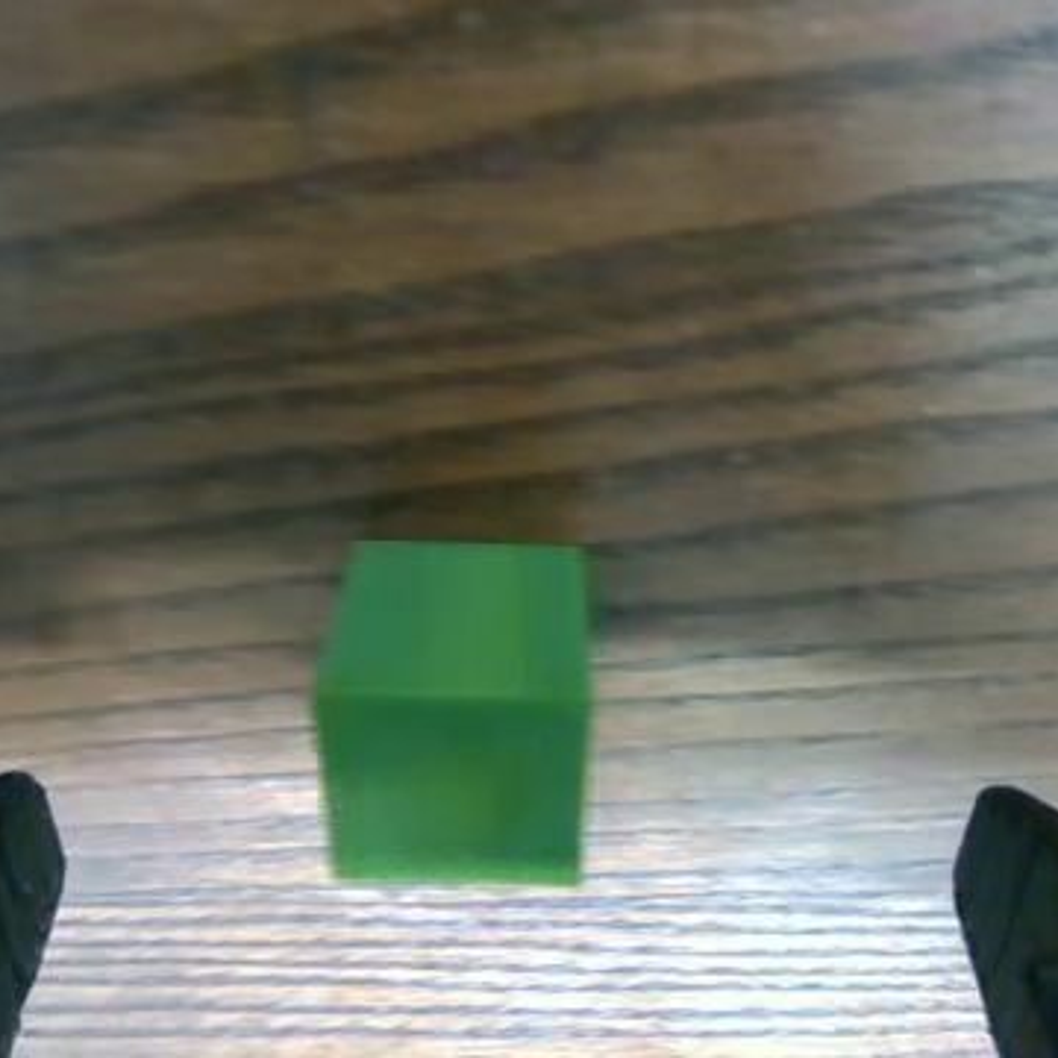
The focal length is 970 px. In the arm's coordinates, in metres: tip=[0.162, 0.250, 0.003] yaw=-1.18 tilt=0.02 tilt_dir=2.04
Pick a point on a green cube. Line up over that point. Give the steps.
Green cube: pixel (456, 709)
Where the gripper would land: (504, 834)
Offset right in the image ~ -0.004 m
Offset up in the image ~ 0.019 m
Image right, in the arm's axes = (cos(yaw), sin(yaw)) = (cos(-1.18), sin(-1.18)) = (0.381, -0.925)
Image up, in the arm's axes = (-sin(yaw), cos(yaw)) = (0.925, 0.381)
Move = offset right * image right + offset up * image up = -0.004 * (0.381, -0.925) + 0.019 * (0.925, 0.381) = (0.016, 0.011) m
Target = tip + move = (0.162, 0.250) + (0.016, 0.011) = (0.178, 0.261) m
Length of the move = sqrt(0.016**2 + 0.011**2) = 0.019 m
Already lined up (within 0.02 m)? 0.019 < 0.02, so yes
